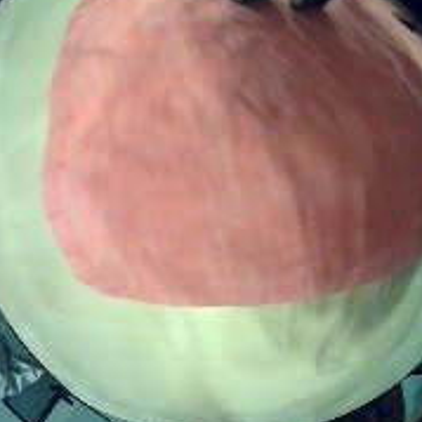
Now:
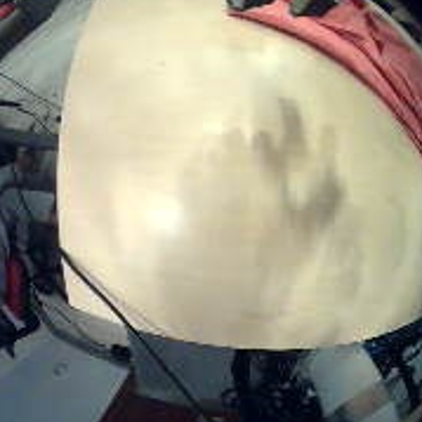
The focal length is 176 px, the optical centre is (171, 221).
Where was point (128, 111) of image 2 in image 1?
[34, 337]
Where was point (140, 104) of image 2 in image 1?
[35, 336]
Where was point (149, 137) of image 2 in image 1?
[57, 358]
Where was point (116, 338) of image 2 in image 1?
hidden
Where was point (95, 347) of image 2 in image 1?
hidden
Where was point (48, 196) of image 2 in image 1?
hidden
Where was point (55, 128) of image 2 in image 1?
hidden
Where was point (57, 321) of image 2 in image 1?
hidden
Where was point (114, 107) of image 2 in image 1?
[24, 330]
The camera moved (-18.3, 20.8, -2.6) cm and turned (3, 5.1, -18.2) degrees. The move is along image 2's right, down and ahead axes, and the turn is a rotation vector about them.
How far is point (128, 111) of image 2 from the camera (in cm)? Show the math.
In image 1: (34, 337)
Lens distortion: too large to triangulate
Estimated depth: about 16.3 cm
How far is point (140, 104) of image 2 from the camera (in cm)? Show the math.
In image 1: (35, 336)
Lens distortion: too large to triangulate
Estimated depth: about 15.9 cm
